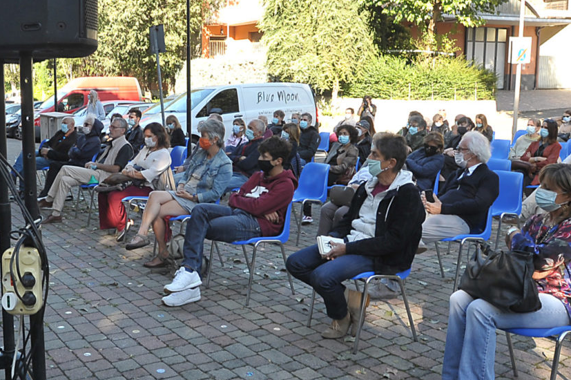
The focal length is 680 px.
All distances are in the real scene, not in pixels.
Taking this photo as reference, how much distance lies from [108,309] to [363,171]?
4398mm

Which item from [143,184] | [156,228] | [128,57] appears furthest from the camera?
[128,57]

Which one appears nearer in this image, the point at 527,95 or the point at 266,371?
the point at 266,371

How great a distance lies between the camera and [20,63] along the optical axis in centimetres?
227

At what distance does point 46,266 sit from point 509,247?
2820 millimetres

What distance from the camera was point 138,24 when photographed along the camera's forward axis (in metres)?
28.0

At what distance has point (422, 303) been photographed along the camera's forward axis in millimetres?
5834

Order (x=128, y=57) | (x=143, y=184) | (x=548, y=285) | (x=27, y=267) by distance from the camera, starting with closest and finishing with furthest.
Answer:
(x=27, y=267) → (x=548, y=285) → (x=143, y=184) → (x=128, y=57)

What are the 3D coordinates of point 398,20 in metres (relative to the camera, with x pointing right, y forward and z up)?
(4.23, 27.56, 6.62)

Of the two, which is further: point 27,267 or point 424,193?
point 424,193

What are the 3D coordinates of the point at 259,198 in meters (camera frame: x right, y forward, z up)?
(-0.23, 5.71, -0.07)

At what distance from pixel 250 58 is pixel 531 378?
25.4 meters

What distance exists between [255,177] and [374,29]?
23.7 m

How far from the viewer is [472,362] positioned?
3.82 meters

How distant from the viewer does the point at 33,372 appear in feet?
7.46

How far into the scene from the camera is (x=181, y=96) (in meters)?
15.8

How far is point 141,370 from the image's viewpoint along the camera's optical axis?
4140 mm

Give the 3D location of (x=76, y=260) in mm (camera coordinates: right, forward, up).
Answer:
(-2132, 6713, -716)

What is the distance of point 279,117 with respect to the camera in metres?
12.8

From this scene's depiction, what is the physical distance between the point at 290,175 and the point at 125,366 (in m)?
2.23

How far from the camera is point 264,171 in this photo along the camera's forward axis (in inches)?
243

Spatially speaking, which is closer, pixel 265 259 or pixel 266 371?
pixel 266 371

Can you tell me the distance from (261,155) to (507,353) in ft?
7.50
